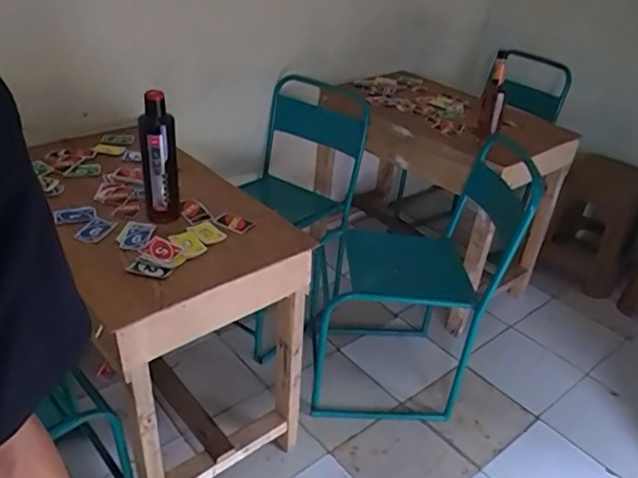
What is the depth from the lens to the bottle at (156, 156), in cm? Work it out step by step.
Opposite edges: (154, 89), (163, 223)
Actual size parallel to the image plane ≈ 28.1 cm
Size in the image = √((163 − 154)² + (223 − 89)²) = 134 px
Focal length ≈ 570 px
Distance from the camera = focal length × actual size ÷ size in the image = 570 × 28.1 ÷ 134 = 119.5 cm
